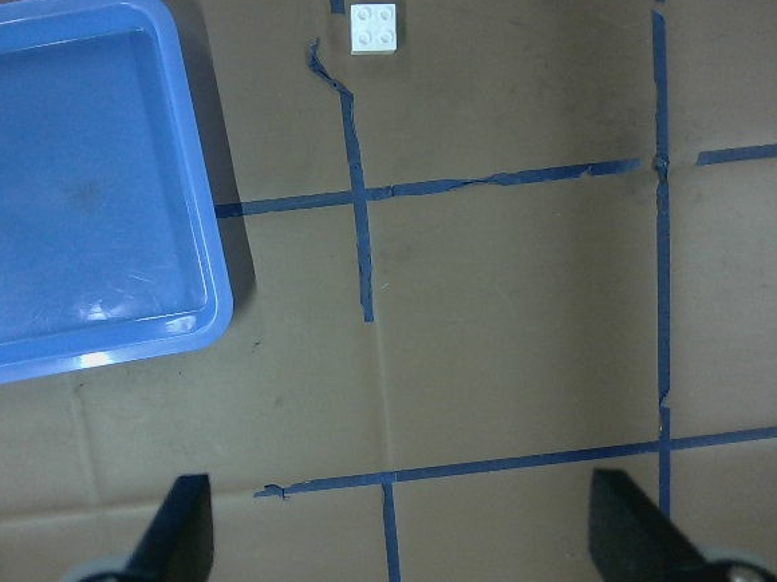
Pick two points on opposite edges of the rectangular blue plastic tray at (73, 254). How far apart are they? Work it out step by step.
Real size ≈ 26.2 cm
Edges: (15, 3), (79, 367)
Size in pixels = √((79 - 15)² + (367 - 3)²) = 370 px
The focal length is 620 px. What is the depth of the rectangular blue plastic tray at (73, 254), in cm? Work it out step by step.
Depth = focal length × real size / size in pixels = 620 × 26.2 / 370 = 43.9 cm
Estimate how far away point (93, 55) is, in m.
0.46
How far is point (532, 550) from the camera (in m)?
0.54
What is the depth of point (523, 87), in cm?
47.0
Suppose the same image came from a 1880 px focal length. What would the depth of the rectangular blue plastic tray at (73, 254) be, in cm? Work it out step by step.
Depth = focal length × real size / size in pixels = 1880 × 26.2 / 370 = 133.1 cm
